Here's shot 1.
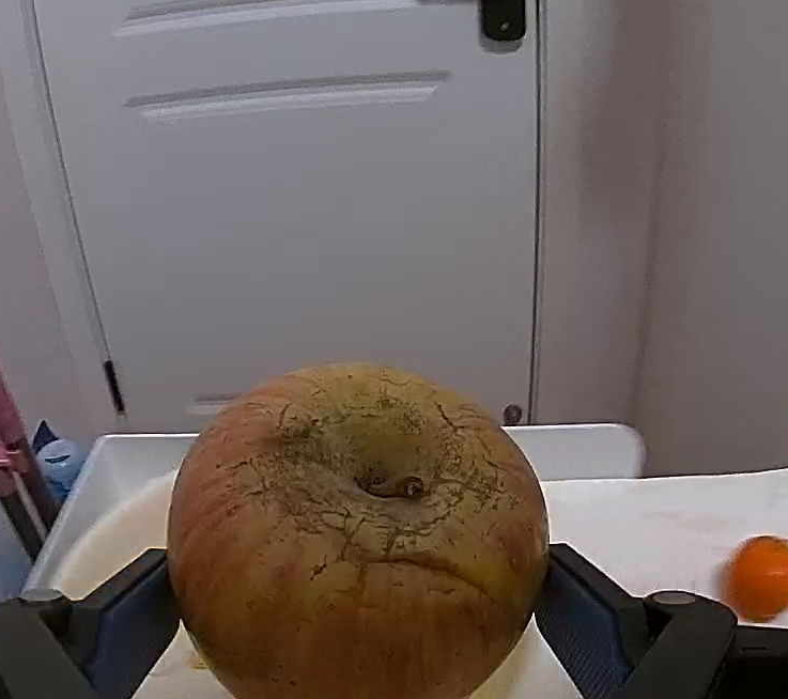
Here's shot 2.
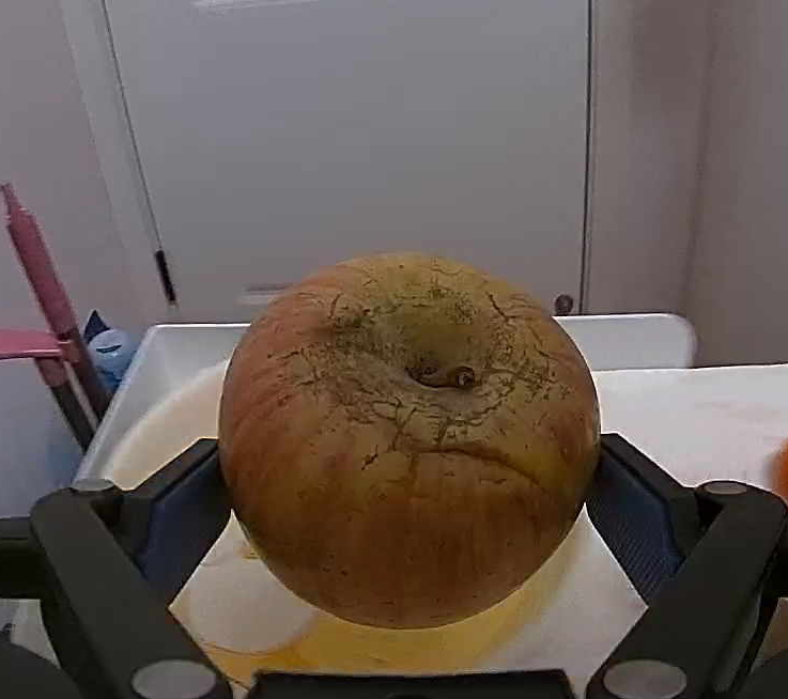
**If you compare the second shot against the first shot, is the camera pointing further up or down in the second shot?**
down

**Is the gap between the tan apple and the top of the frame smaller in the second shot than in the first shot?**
yes

